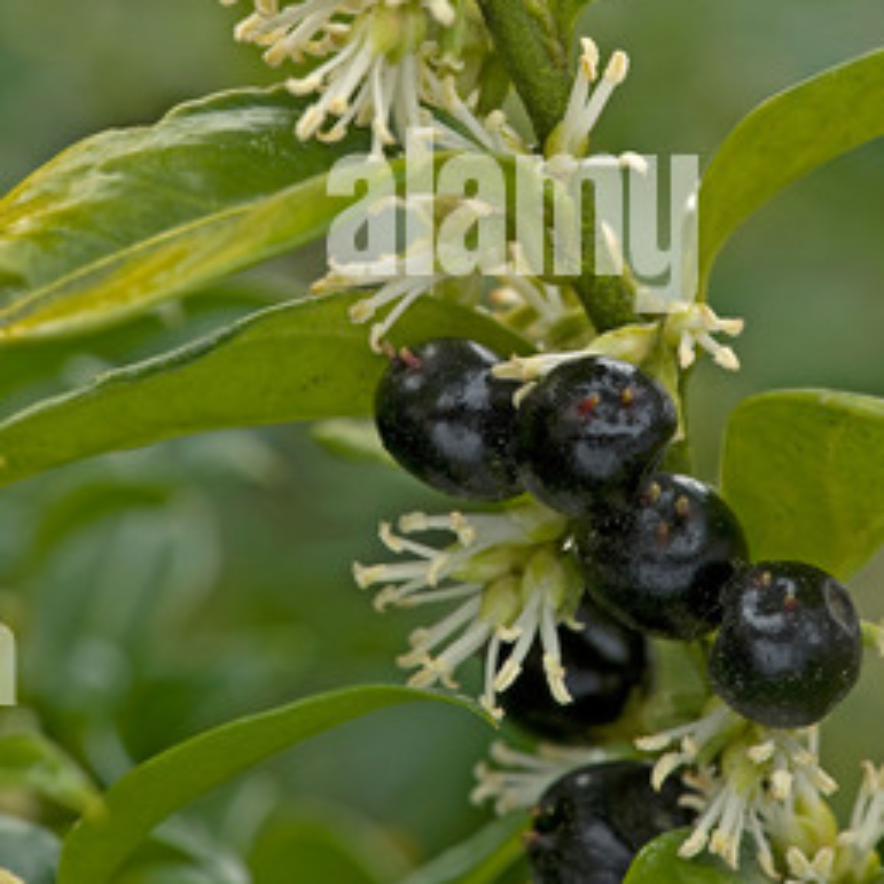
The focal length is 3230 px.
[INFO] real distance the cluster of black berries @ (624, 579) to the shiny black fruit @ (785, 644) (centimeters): 1
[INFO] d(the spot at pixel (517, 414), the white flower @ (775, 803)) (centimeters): 3
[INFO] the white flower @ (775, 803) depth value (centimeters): 18
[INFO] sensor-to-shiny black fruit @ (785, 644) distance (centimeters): 17
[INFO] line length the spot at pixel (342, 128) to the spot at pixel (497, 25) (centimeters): 1
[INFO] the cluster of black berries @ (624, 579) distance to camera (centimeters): 17
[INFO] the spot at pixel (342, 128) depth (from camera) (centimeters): 17
